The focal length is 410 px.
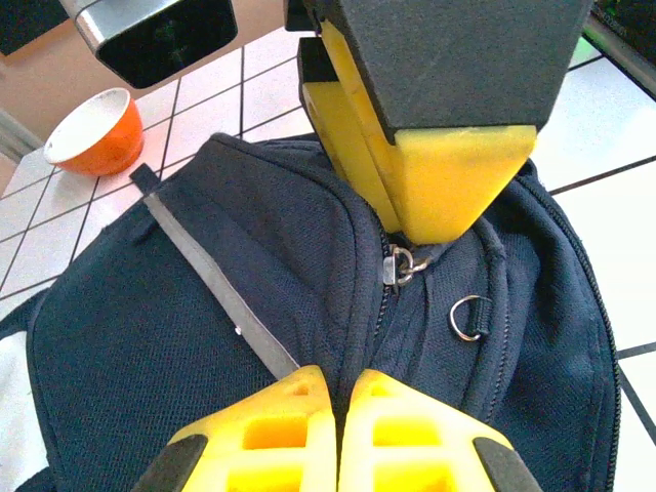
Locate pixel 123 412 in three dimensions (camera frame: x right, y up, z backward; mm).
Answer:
(-80, -65, -158)

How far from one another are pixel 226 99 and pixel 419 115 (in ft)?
1.437

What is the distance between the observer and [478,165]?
9.0cm

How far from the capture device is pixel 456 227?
110mm

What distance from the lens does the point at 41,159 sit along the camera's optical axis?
0.593m

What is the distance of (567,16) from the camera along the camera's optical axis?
0.248 feet

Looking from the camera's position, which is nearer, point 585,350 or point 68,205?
point 585,350

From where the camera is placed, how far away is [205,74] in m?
0.533

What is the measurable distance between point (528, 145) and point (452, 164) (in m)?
0.016

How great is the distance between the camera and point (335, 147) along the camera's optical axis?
0.484 feet

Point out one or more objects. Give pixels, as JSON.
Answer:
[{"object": "metal zip slider", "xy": [400, 267]}]

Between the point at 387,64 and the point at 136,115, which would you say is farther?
the point at 136,115

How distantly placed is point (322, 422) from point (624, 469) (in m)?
0.166

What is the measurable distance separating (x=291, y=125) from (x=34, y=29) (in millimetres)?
436

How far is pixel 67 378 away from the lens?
0.180 metres

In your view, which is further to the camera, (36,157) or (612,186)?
(36,157)

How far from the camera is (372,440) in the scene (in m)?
0.067

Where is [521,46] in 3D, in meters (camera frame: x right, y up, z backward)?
(0.037, 0.039, -0.077)
